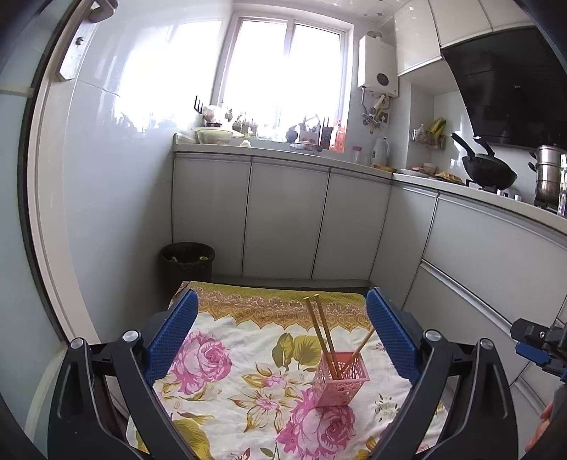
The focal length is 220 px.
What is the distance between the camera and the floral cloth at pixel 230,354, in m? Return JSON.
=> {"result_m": 0.418}
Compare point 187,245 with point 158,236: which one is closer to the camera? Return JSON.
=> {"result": "point 158,236"}
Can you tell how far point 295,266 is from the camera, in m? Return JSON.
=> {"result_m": 1.236}
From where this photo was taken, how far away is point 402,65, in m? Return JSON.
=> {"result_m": 1.081}
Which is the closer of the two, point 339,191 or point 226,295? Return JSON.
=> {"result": "point 226,295"}
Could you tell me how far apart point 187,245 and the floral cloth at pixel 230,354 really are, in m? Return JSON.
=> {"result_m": 0.747}
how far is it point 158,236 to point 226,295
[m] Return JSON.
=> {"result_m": 0.513}
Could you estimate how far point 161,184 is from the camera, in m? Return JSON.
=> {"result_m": 0.870}
